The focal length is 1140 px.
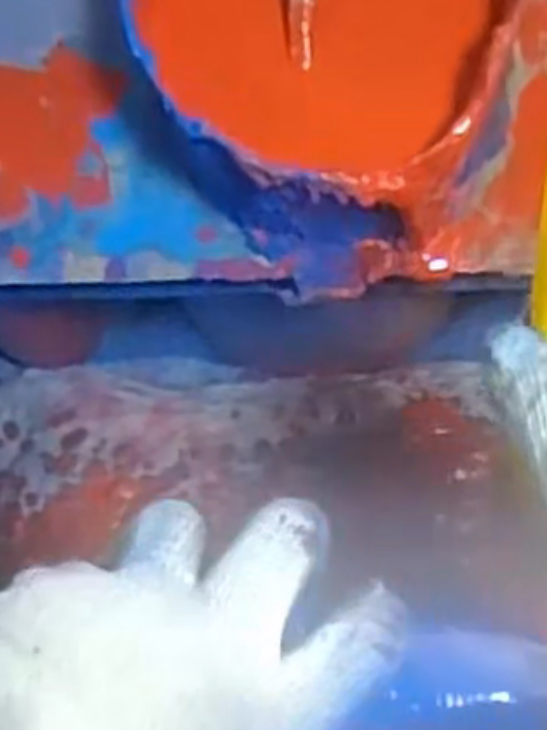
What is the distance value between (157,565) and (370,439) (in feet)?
1.480

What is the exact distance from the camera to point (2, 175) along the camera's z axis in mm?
569

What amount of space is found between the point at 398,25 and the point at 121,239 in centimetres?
15.9

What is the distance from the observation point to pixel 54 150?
0.569 metres

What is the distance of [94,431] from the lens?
75.4cm

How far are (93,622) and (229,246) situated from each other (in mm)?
308

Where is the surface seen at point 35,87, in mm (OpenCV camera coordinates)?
(-110, -126, 579)

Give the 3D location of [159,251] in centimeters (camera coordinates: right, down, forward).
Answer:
(-5.2, -5.0, 55.9)

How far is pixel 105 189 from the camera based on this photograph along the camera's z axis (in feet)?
1.855

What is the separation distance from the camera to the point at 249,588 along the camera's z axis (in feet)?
0.928

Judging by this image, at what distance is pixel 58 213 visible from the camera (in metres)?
0.566

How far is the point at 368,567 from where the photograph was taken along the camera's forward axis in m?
0.743

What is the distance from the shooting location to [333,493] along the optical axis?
75.1 centimetres

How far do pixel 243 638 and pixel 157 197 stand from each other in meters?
0.323

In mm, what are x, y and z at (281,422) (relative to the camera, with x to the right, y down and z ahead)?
(6, 39, 756)

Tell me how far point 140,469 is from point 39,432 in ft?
0.239

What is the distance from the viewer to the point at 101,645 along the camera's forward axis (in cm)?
26.8
